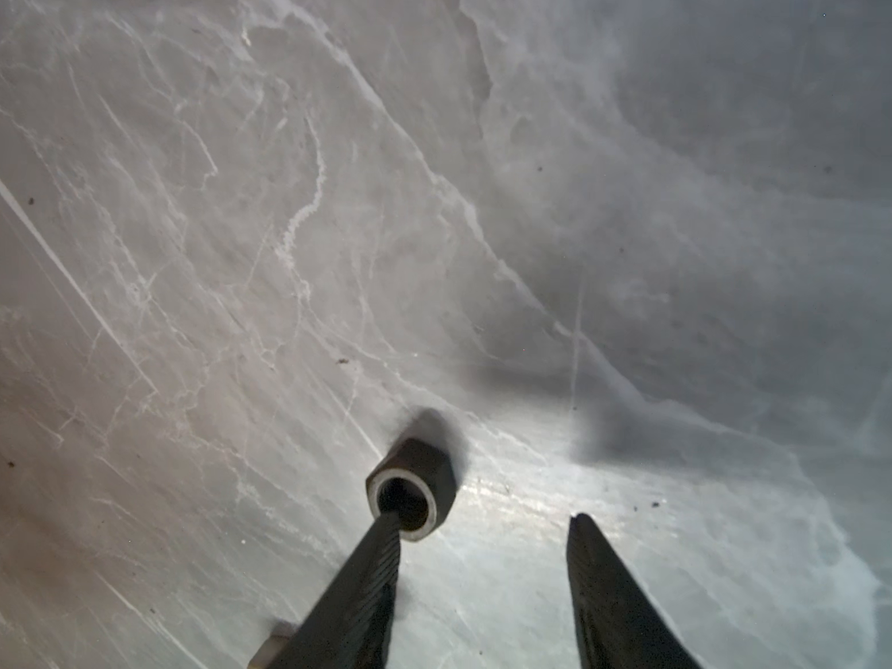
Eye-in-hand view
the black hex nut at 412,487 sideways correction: Left: 2.1 cm
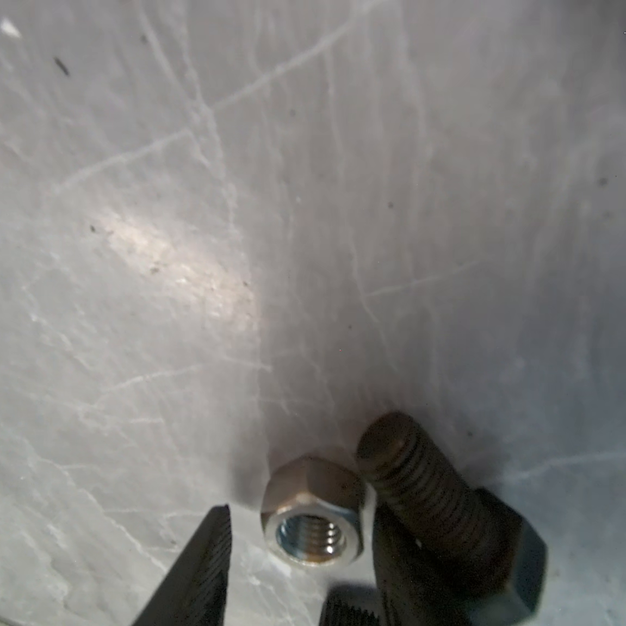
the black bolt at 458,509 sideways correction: Right: 3.2 cm
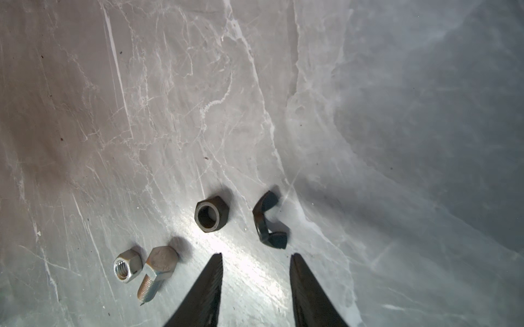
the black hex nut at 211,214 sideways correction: Left: 3.6 cm
